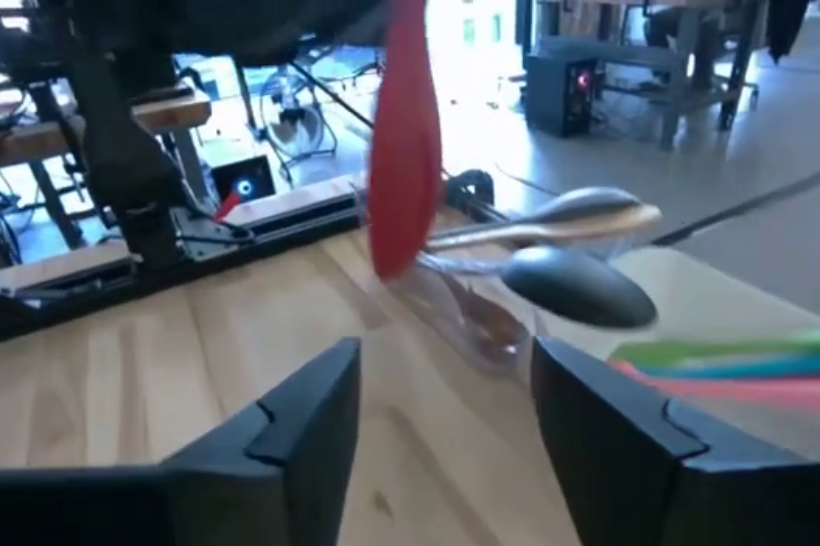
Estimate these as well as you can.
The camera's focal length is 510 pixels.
[request] Splitting the image down the middle and listing items per half, on which half's list, left or right, does the black ladle appear?
[reply] right
[request] If the robot kept only the right half of the image, would the black ladle still be visible?
[reply] yes
